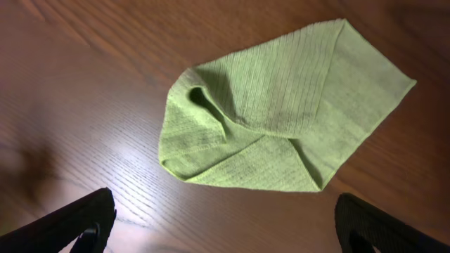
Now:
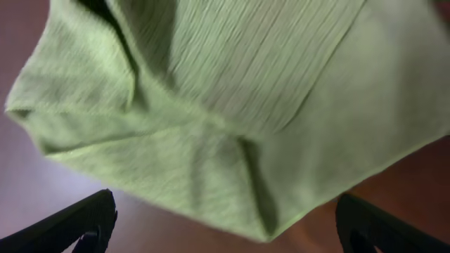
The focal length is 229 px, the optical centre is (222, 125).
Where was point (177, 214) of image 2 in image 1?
[266, 192]
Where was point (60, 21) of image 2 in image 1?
[173, 106]
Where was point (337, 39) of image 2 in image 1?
[325, 73]
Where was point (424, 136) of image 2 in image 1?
[386, 109]
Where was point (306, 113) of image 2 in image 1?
[320, 115]
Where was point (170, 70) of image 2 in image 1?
[241, 114]
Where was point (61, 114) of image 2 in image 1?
[185, 155]
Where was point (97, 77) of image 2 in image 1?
[201, 128]
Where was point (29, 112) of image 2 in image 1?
[167, 159]
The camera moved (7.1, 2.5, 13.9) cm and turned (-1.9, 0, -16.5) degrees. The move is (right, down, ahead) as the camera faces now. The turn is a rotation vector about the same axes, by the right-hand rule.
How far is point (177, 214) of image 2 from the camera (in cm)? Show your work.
In image 1: (266, 192)
Lens distortion: small
Corrected for the turn = (266, 192) rotated by (1.9, 0, 16.5) degrees = (246, 194)
Shift in x = 246 - 177 = 69 px
Pixels from centre = 246 - 222 = 24 px
Depth = (focal length * move right - pixels from centre * move ahead) / shift = (229 * 7.1 - 24 * 13.9) / 69 = (1625.9 - 333.6) / 69 = 1292.3 / 69 = 18.7 cm
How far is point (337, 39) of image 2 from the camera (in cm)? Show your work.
In image 1: (325, 73)
Lens distortion: small
Corrected for the turn = (325, 73) rotated by (1.9, 0, 16.5) degrees = (337, 97)
Shift in y = 97 - 39 = 58 px
Pixels from centre = 97 - 125 = -28 px
Depth = (focal length * move down - pixels from centre * move ahead) / shift = (229 * 2.5 - (-28) * 13.9) / 58 = (572.5 - (-389.2)) / 58 = 961.7 / 58 = 16.6 cm
